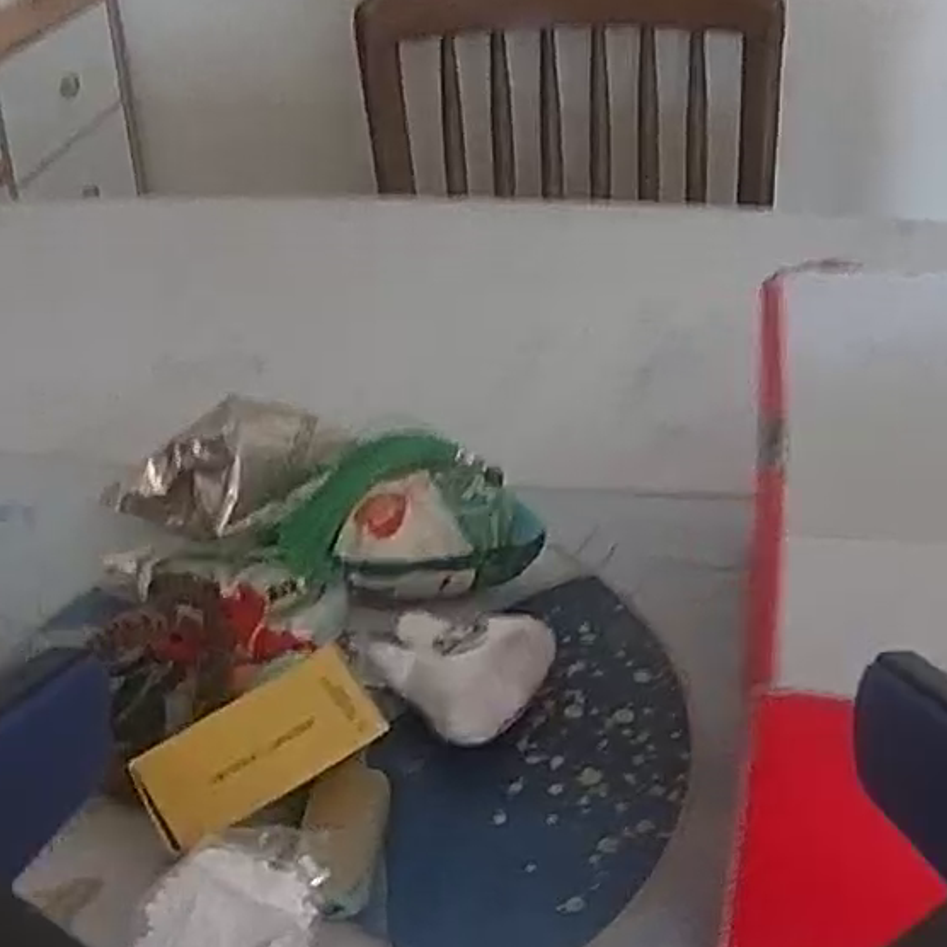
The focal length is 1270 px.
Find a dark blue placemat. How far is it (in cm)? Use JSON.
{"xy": [552, 794], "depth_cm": 37.3}
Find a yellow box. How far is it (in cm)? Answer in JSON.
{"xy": [263, 743], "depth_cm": 34.6}
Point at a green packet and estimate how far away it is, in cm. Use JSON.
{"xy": [407, 513], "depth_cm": 43.9}
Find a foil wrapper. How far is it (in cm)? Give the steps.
Location: (220, 470)
Edge pixels: (153, 523), (303, 410)
Apparent size = √((303 − 153)² + (523 − 410)²) = 188 px
Physical size ≈ 7.5 cm
Distance = focal length × physical size ÷ apparent size = 1270 × 7.5 ÷ 188 = 50.7 cm
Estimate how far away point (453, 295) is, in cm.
67.8
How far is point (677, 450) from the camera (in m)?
0.54
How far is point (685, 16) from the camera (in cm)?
127.4
